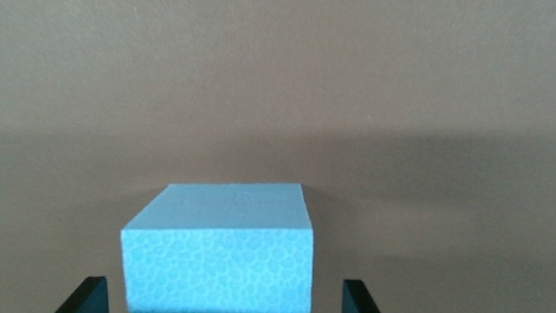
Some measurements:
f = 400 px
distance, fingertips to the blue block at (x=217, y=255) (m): 0.05
